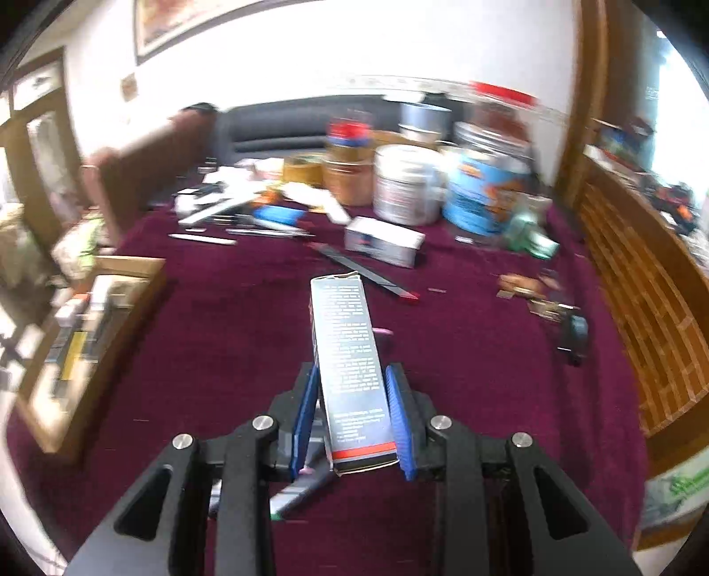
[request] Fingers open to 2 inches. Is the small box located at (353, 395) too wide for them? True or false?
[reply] False
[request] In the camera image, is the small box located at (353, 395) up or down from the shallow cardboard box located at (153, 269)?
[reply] Down
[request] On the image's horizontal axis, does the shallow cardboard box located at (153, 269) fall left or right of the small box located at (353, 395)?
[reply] Left
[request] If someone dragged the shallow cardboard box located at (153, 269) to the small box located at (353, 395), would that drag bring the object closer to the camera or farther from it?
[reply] Closer
